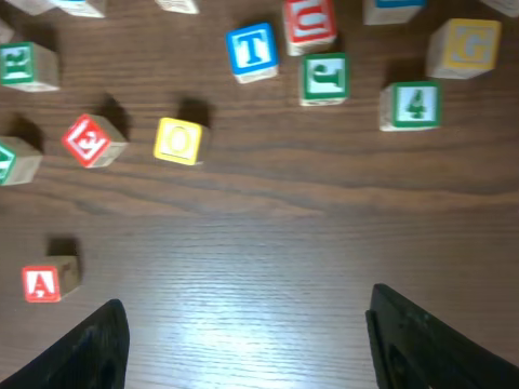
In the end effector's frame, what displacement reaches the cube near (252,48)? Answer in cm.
0.9 centimeters to the right, then 6.2 centimeters up, then 18.7 centimeters forward
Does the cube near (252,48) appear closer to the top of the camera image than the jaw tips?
yes
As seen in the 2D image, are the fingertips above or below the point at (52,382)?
above
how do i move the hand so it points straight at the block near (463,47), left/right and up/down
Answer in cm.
14.4 centimeters to the right, then 6.4 centimeters up
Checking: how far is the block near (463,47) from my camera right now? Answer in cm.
22.3 centimeters
